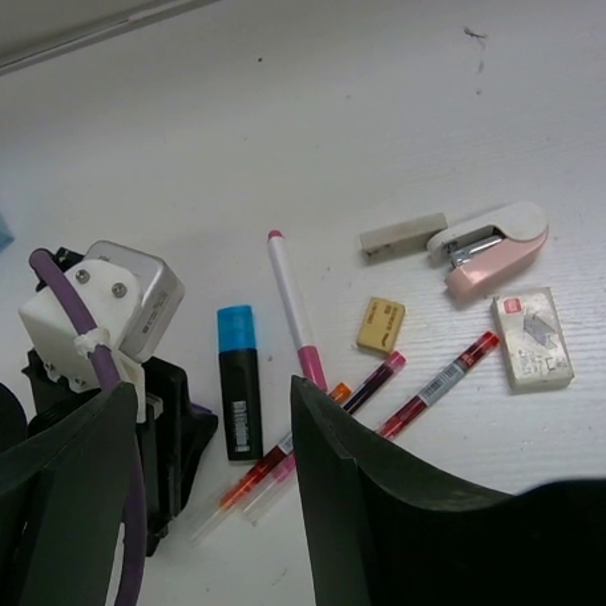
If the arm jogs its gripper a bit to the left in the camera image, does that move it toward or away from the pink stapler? Away from
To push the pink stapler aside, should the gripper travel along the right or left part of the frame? Right
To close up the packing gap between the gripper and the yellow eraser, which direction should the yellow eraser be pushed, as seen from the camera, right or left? Left
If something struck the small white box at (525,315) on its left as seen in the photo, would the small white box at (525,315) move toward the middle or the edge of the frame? The edge
